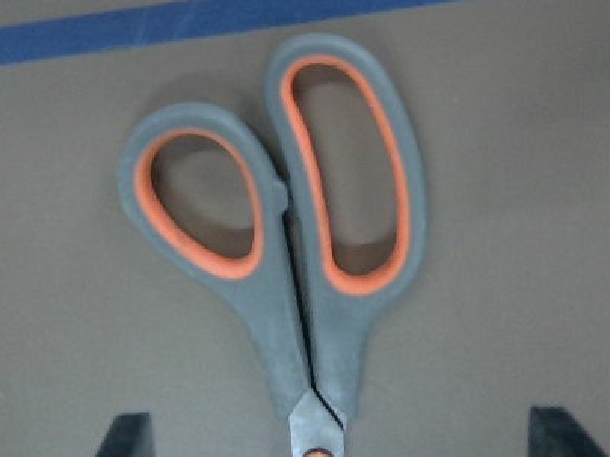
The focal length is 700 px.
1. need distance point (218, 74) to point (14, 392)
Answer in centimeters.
about 11.3 cm
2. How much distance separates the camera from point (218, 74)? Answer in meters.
about 0.183 m
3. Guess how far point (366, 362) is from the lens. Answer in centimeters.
about 20.5 cm
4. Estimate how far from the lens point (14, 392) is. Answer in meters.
about 0.209 m
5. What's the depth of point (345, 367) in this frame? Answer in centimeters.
about 19.6 cm
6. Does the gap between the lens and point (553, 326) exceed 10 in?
no
